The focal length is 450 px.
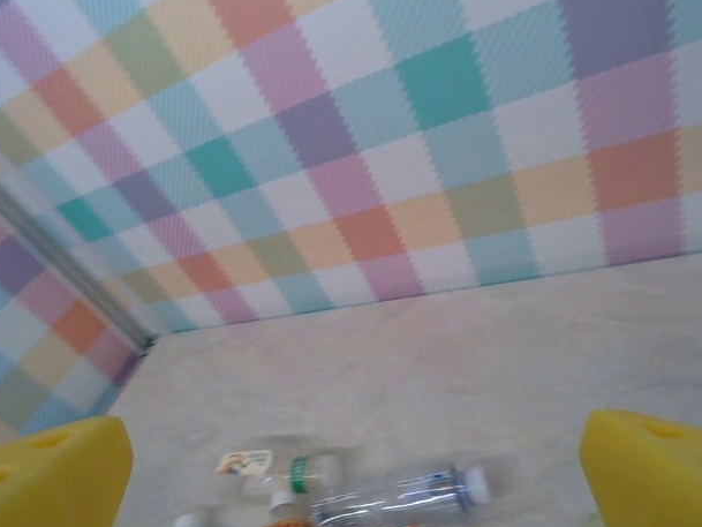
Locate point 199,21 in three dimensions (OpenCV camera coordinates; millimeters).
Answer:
(-183, -293, 543)

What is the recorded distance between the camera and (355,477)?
526mm

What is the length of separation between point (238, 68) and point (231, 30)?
0.147 feet

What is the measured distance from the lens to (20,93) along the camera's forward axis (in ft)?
2.248

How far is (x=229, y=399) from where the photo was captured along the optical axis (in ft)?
2.406

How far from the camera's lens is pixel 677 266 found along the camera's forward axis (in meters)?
0.556

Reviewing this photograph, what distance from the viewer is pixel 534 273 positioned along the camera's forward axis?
65.9cm

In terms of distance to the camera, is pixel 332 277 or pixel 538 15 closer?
pixel 538 15

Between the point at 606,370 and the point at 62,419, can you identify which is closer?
the point at 606,370

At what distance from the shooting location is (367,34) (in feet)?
1.658

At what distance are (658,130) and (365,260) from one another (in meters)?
0.413

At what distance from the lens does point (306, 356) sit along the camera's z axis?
0.732 meters

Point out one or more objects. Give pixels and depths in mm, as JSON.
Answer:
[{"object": "plaid wall", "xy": [385, 162], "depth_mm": 605}]

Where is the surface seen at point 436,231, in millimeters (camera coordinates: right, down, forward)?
(123, -46, 656)

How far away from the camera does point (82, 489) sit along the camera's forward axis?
78 millimetres

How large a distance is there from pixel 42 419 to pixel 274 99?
0.746 metres

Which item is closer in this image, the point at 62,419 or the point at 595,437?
the point at 595,437

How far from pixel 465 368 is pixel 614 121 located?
0.335 metres
